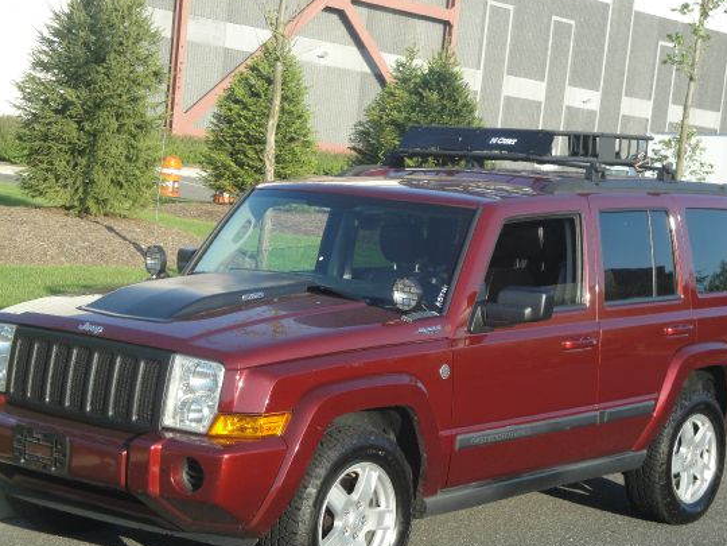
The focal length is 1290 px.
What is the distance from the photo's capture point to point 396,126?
32404mm

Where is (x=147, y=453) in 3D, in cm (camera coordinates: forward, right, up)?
(499, -84, -70)

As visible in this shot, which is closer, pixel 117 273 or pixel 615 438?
pixel 615 438

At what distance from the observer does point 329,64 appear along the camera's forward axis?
173 feet

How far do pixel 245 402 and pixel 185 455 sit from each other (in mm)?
312

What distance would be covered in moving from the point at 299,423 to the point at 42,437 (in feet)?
3.60

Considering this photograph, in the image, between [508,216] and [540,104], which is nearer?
[508,216]

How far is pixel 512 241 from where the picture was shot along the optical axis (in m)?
6.49

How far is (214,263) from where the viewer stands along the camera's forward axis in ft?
22.5

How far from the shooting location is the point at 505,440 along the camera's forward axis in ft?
20.5

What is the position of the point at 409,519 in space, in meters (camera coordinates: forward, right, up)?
(5.74, 0.21, -1.10)

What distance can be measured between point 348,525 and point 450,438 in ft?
2.31

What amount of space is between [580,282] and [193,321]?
90.4 inches

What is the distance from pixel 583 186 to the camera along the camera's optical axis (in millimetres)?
6960

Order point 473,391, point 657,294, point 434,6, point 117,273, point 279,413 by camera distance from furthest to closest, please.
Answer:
point 434,6 > point 117,273 > point 657,294 > point 473,391 > point 279,413

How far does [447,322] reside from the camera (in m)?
5.96

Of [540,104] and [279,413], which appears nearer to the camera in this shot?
[279,413]

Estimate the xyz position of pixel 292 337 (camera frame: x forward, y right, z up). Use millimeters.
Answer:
(5342, -294, -269)

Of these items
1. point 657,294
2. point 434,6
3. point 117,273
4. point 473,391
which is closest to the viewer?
point 473,391

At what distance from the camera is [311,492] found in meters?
5.24

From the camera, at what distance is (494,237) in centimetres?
628

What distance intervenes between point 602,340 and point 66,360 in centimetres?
284

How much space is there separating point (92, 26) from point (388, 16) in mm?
34834
